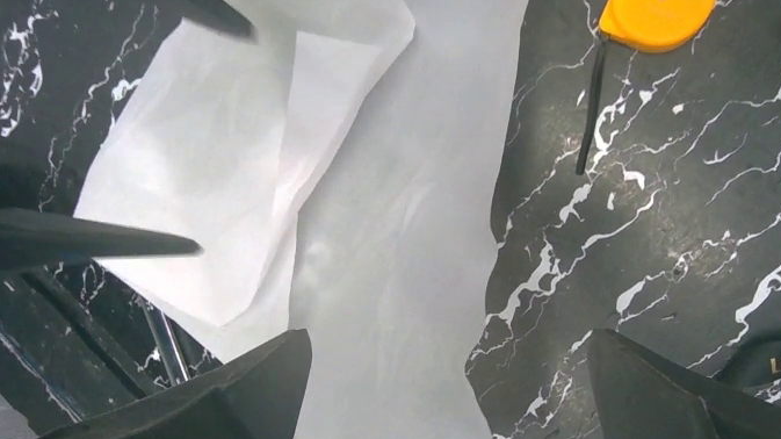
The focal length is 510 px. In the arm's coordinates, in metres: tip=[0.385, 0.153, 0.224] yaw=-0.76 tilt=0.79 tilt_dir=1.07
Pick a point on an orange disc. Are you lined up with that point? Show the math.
Orange disc: pixel (653, 19)
Going straight down, the gripper lands at: (523, 267)
Error right in the picture ≈ 0.077 m
Error up in the picture ≈ 0.147 m
Picture right, in the arm's axes = (cos(yaw), sin(yaw)) = (cos(-0.76), sin(-0.76)) = (0.725, -0.689)
Picture up, in the arm's axes = (-sin(yaw), cos(yaw)) = (0.689, 0.725)
Move = error right × picture right + error up × picture up = 0.077 × (0.725, -0.689) + 0.147 × (0.689, 0.725) = (0.157, 0.054) m
Goal = tip + move = (0.385, 0.153) + (0.157, 0.054) = (0.542, 0.207) m
Length of the move = √(0.157² + 0.054²) = 0.166 m
Lined up (within 0.02 m)? 0.166 ≥ 0.02, so no
